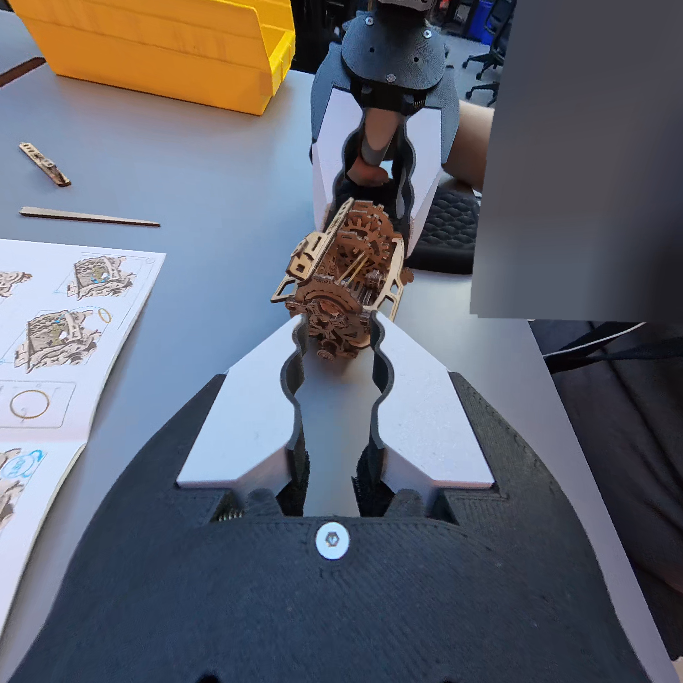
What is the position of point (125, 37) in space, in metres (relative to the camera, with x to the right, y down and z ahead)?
(-0.251, -0.352, 0.332)

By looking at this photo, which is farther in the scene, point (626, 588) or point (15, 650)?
point (626, 588)

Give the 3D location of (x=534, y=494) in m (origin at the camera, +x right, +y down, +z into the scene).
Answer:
(0.041, 0.032, 0.060)

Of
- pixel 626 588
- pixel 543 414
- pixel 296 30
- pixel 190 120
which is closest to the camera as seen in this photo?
pixel 626 588

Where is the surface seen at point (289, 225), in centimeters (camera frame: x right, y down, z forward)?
(-5.1, -11.3, 28.0)

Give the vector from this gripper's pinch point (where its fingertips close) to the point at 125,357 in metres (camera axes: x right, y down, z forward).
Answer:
(-0.139, 0.025, 0.032)

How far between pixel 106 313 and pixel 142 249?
69 millimetres

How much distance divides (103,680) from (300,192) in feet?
1.14

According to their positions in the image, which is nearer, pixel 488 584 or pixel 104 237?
pixel 488 584

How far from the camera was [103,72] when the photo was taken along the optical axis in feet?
1.19

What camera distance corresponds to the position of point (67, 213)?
0.787 feet

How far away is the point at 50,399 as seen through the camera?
16.0 centimetres

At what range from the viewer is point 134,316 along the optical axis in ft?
0.65

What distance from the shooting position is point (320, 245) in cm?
15.4

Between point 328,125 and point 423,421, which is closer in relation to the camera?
point 423,421

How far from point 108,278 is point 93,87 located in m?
0.35

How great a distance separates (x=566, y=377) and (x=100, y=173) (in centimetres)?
48.5

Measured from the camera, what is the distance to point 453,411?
8.0cm

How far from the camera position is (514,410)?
20.8 cm

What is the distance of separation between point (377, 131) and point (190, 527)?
26.9cm

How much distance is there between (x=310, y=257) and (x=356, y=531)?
0.420 feet

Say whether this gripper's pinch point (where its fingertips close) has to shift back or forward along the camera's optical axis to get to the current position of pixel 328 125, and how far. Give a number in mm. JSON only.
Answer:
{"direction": "forward", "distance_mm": 39}

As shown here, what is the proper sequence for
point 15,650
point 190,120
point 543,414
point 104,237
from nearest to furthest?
point 15,650
point 543,414
point 104,237
point 190,120

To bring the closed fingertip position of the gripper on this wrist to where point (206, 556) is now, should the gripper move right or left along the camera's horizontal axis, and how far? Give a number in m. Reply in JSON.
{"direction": "left", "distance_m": 0.022}

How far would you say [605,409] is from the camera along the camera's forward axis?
9.68 inches

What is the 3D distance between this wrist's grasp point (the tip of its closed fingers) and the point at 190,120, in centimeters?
38.8

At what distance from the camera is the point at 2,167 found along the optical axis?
263 millimetres
